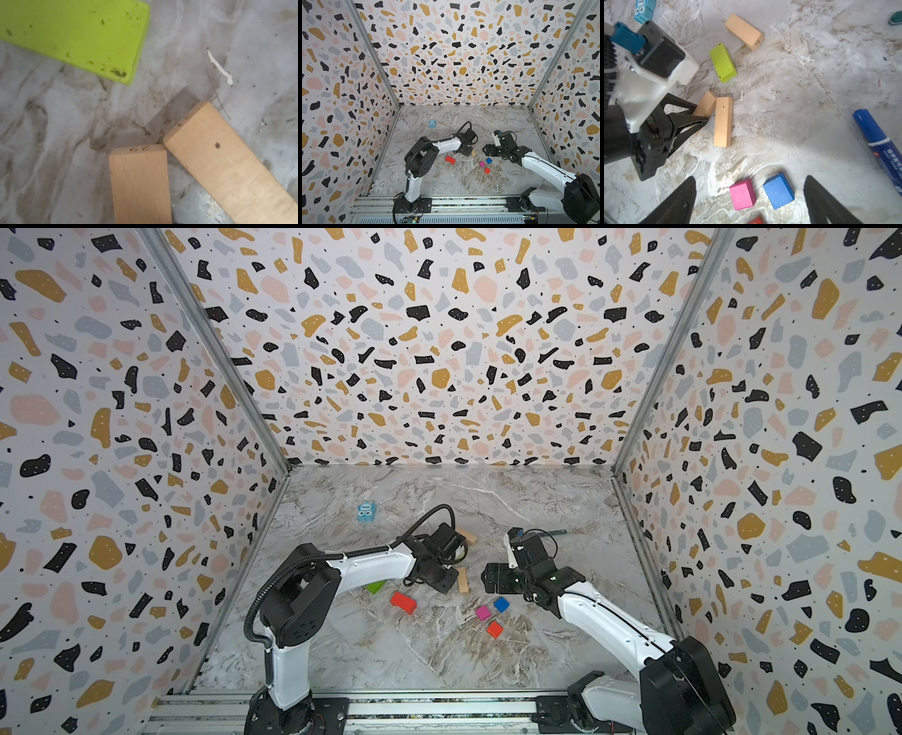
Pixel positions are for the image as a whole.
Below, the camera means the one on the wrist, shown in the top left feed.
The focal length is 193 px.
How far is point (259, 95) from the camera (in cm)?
9.1
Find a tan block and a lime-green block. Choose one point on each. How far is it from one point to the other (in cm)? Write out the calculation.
Tan block: pixel (142, 190), depth ≈ 8.3 cm
Lime-green block: pixel (65, 17), depth ≈ 7.5 cm
Offset across the image ≈ 7.1 cm
Depth offset = 8.3 − 7.5 = 0.8 cm
Total distance = √(offset across the image² + depth offset²) = √(7.1² + 0.8²) = 7.1 cm
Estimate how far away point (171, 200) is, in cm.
9.8
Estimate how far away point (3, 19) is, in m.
0.076
